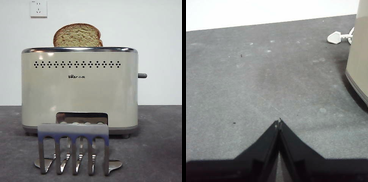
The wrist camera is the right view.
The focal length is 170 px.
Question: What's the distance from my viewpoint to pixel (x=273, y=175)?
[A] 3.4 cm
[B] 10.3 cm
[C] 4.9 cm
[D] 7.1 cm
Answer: B

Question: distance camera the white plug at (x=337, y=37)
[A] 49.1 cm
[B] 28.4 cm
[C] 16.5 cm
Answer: A

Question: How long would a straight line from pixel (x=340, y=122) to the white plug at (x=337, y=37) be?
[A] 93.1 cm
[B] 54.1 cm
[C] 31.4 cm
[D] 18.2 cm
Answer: C

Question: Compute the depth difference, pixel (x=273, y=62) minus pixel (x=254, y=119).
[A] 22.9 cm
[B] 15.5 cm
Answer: B

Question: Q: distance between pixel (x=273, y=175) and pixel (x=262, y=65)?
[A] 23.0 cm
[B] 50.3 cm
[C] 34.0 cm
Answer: C

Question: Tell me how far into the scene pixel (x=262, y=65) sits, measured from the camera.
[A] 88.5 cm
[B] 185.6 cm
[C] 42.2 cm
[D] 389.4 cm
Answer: C

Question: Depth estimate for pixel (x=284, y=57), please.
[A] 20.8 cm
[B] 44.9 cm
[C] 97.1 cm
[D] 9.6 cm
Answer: B

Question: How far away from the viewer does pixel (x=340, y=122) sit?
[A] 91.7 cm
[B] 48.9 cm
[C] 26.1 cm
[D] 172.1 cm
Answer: C

